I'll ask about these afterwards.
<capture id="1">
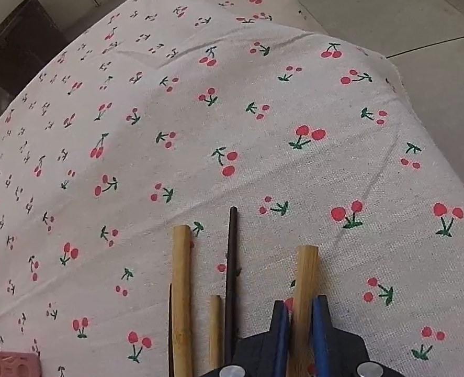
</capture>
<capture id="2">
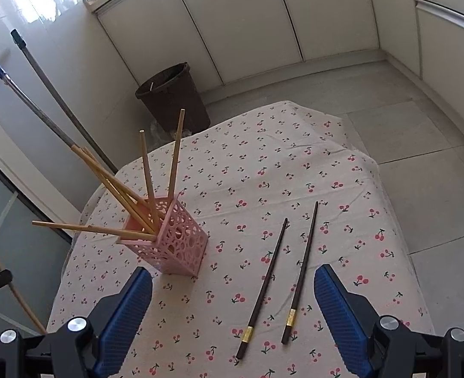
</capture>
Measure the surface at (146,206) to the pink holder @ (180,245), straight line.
The estimated distance from the pink holder @ (180,245) to the surface at (146,206) is 73 millimeters.
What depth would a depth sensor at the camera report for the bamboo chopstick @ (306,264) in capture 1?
The estimated depth of the bamboo chopstick @ (306,264) in capture 1 from the camera is 118 millimeters.
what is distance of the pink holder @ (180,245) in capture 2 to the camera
The camera sees the pink holder @ (180,245) in capture 2 at a depth of 333 millimeters.
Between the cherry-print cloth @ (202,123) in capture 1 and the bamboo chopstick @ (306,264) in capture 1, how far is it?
The straight-line distance between the bamboo chopstick @ (306,264) in capture 1 and the cherry-print cloth @ (202,123) in capture 1 is 99 millimeters.
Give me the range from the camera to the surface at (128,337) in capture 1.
The surface at (128,337) in capture 1 sits 141 millimeters from the camera.
